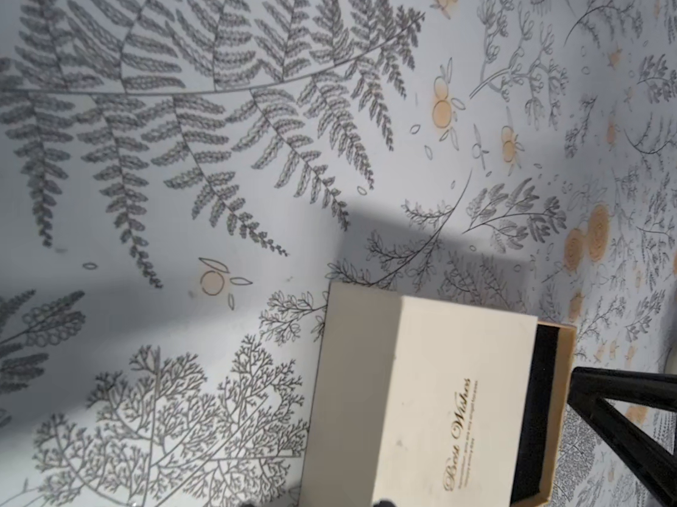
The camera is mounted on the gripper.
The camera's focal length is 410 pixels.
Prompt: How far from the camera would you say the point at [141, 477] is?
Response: approx. 11.1 centimetres

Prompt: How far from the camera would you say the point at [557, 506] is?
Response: approx. 31.2 centimetres

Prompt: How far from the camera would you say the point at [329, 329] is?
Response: approx. 15.1 centimetres

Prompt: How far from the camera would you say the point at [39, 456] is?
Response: approx. 9.4 centimetres

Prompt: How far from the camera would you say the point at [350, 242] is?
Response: approx. 16.0 centimetres

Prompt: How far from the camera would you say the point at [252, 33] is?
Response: approx. 12.9 centimetres

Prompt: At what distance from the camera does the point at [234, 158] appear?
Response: approx. 12.7 centimetres

